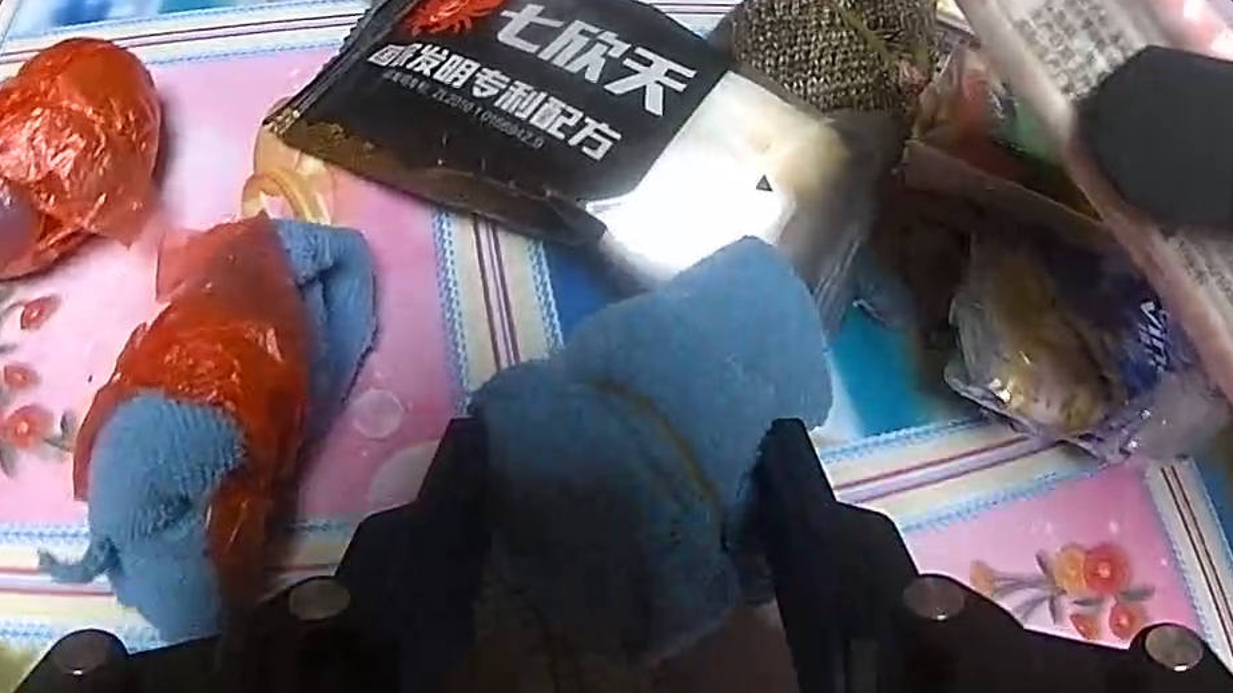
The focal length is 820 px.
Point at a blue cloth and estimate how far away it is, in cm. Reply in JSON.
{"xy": [624, 443], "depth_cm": 10.9}
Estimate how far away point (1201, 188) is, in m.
0.078
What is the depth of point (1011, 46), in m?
0.090
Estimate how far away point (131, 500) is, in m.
0.099
